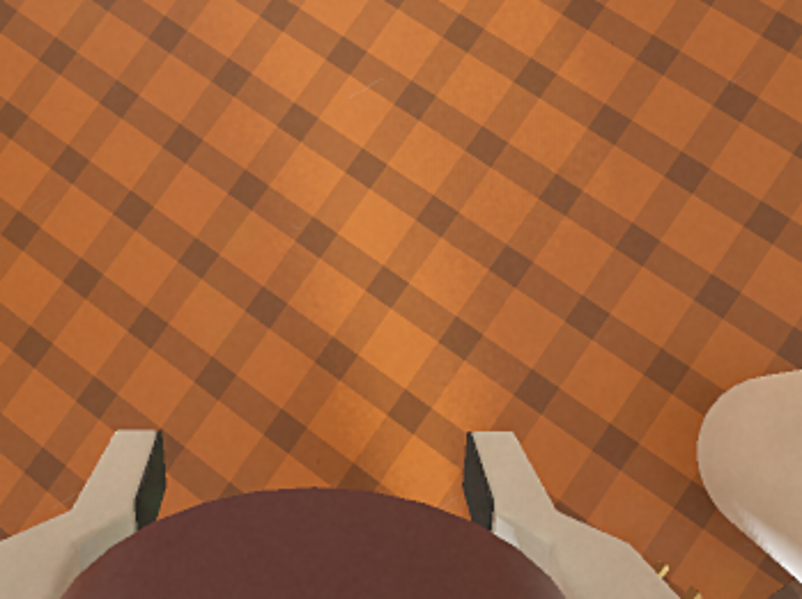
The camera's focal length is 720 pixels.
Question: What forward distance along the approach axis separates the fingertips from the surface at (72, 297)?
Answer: 12.4 cm

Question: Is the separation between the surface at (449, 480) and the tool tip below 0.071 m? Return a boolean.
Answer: false

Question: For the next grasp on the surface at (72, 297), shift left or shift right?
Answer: left

